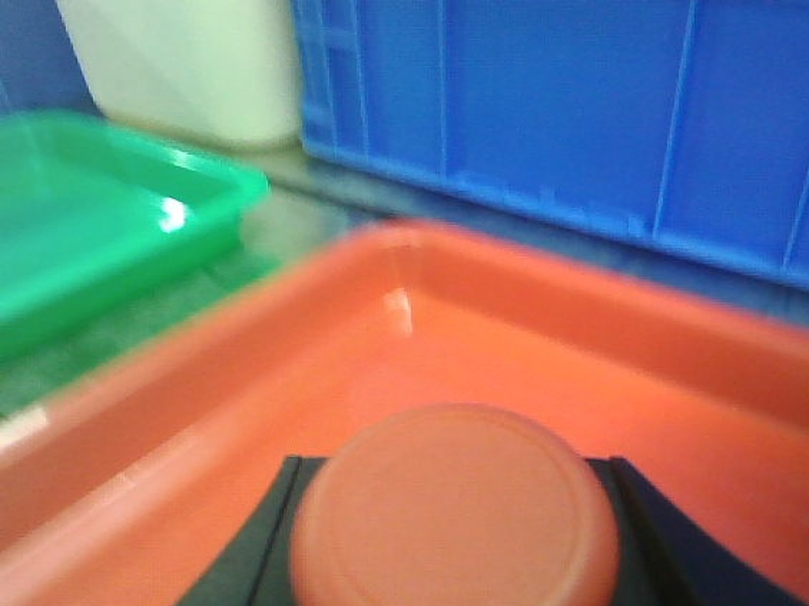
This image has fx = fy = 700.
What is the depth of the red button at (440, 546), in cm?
7.8
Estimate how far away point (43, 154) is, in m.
0.50
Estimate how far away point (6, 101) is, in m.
0.59
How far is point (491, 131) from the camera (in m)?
0.40
